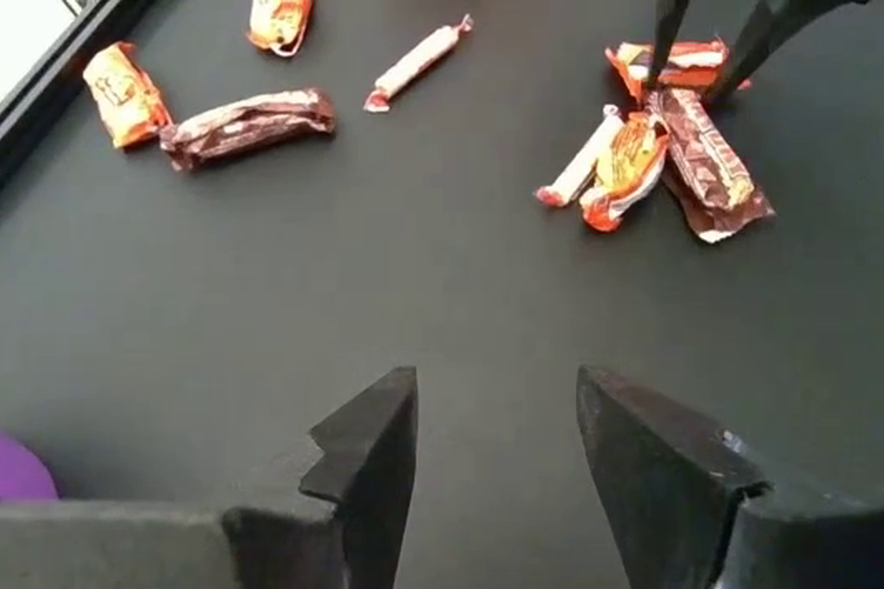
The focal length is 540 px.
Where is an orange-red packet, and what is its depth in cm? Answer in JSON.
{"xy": [134, 113], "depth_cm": 31.8}
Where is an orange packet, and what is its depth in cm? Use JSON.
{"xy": [630, 165], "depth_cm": 27.9}
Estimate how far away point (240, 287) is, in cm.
28.3
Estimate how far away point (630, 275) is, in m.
0.276
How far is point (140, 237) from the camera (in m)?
0.299
